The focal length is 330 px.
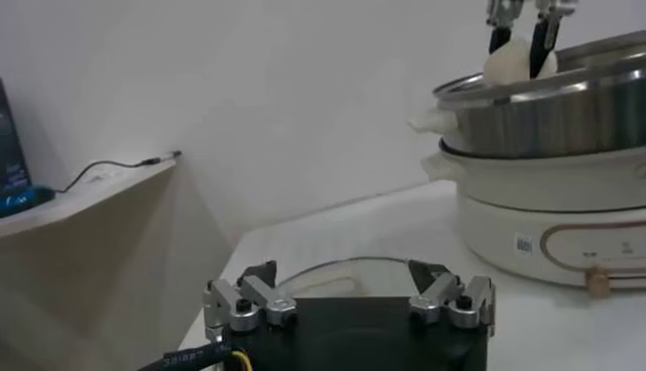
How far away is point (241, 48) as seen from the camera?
2.224 ft

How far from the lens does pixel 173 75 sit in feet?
2.289

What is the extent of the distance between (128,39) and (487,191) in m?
0.736

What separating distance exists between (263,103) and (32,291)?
79.7 cm

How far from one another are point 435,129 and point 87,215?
0.825m

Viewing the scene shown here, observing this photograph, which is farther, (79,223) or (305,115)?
(79,223)

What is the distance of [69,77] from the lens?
707mm

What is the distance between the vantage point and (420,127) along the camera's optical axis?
39.0cm

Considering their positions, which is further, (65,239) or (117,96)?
(65,239)

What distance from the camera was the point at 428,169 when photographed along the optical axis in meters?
0.427

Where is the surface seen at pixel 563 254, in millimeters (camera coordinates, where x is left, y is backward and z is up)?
(-230, -318, -64)

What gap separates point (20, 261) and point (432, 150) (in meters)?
1.055

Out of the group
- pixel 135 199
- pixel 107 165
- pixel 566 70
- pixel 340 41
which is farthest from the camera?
pixel 135 199

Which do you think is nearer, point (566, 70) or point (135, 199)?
point (566, 70)

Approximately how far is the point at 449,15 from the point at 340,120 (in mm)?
295

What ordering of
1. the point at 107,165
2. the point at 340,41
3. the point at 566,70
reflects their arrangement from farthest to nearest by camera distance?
the point at 107,165, the point at 340,41, the point at 566,70

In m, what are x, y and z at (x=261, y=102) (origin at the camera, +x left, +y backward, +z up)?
(0.137, -0.708, 0.184)

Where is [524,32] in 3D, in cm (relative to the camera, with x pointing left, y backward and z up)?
(-39.1, -64.8, 30.8)

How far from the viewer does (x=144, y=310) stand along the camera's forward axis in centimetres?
86.7

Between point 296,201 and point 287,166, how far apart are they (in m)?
0.083

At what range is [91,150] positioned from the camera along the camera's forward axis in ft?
2.468

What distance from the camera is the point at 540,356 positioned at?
0.278 metres

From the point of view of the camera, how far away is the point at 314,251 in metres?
0.579
